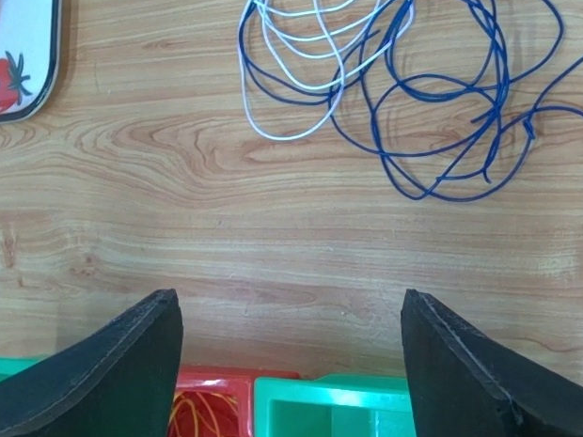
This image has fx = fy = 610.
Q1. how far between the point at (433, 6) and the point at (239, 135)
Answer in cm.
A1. 14.9

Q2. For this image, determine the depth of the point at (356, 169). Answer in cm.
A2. 37.8

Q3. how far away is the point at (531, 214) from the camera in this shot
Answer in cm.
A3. 33.0

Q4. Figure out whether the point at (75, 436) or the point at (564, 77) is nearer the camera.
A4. point at (75, 436)

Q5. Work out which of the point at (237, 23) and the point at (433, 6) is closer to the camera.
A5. point at (433, 6)

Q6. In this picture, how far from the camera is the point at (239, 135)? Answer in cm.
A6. 41.7

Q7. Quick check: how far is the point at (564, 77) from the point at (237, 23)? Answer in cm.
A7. 21.7

